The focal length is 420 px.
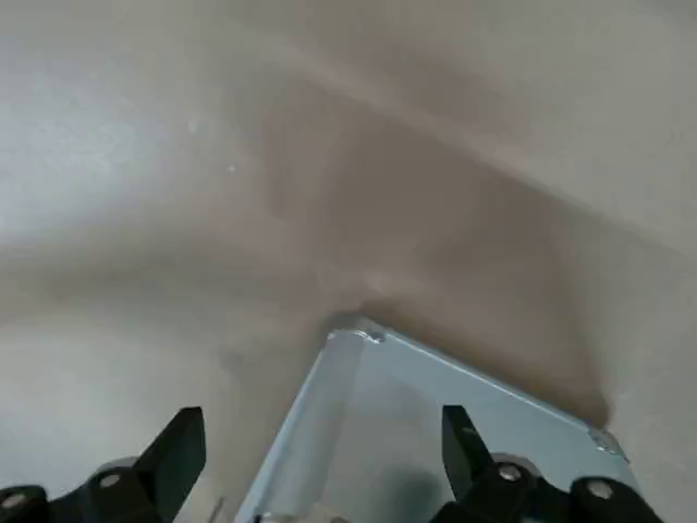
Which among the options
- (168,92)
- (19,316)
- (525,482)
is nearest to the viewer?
(525,482)

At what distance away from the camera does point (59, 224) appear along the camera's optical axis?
0.774 feet

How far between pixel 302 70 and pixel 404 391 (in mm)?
143

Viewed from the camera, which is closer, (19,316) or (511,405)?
(511,405)

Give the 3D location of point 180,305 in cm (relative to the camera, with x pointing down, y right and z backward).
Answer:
(2.4, -9.8, -24.2)

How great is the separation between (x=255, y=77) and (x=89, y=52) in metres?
0.080

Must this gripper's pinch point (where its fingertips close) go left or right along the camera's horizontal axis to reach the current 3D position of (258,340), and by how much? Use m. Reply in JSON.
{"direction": "left", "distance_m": 0.044}

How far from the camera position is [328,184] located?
19.5 cm

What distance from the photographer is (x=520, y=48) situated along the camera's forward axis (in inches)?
6.23

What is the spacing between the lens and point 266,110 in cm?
18.7

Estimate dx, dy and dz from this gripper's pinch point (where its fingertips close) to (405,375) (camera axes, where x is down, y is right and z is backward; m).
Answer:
(-0.005, 0.033, -0.033)

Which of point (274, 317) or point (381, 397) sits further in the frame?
point (274, 317)

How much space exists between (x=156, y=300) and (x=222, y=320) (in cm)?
4.2

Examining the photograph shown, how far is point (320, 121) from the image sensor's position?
18.4 cm

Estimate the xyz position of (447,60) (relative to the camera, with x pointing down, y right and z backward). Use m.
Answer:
(-0.080, 0.038, -0.165)

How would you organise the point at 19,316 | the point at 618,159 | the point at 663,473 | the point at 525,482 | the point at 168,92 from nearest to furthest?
the point at 525,482 → the point at 618,159 → the point at 168,92 → the point at 663,473 → the point at 19,316

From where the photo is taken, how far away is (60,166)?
219mm

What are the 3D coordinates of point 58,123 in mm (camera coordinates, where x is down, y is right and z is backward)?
(-70, -146, -209)

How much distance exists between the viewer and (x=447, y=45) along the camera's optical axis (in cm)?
16.3

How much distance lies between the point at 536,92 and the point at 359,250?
0.100m

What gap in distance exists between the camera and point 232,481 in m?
0.300

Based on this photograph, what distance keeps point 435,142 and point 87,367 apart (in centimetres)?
26.5

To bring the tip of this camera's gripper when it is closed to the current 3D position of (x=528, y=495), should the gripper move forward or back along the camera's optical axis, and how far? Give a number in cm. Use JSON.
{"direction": "back", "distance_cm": 6.6}

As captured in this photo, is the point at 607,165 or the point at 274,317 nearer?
the point at 607,165

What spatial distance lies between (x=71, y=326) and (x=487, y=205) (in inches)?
10.26

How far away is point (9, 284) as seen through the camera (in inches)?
10.35

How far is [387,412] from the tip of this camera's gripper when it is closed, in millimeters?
26
